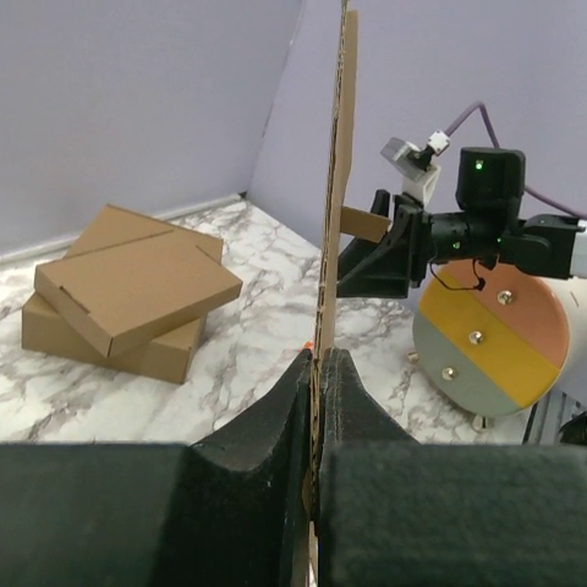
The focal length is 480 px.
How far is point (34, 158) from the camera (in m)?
0.62
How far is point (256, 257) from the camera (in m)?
0.88
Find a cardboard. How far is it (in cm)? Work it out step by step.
Position in the image: (125, 294)
Edge pixels: (60, 315), (224, 268)
Apparent span = √((224 - 60)² + (315 - 268)²) = 171 px
True span ≈ 20.4 cm
Distance from the camera = focal length × true span / apparent span = 480 × 20.4 / 171 = 57.3 cm
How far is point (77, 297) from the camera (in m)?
0.51
